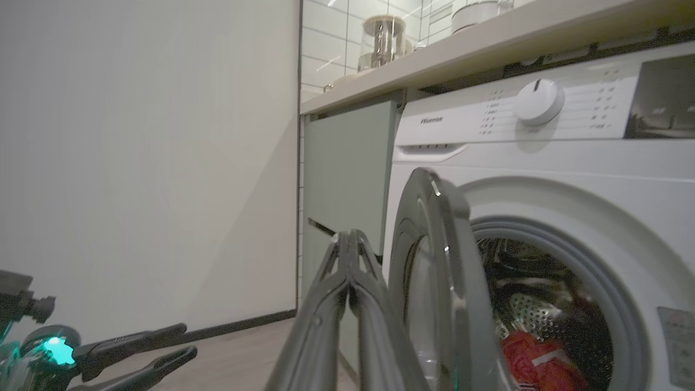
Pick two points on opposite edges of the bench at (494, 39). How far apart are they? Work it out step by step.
Actual span ≈ 7.1 cm
Edge pixels: (489, 20), (501, 66)
Span in the image = √((501 - 489)² + (66 - 20)²) = 48 px
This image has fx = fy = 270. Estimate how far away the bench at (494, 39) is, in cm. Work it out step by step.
Depth = focal length · actual span / span in the image = 270 · 7.1 / 48 = 39.9 cm
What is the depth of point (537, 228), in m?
0.36
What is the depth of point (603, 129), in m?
0.30
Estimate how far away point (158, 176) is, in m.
0.93
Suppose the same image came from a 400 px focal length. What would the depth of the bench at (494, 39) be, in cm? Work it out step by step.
Depth = focal length · actual span / span in the image = 400 · 7.1 / 48 = 59.2 cm
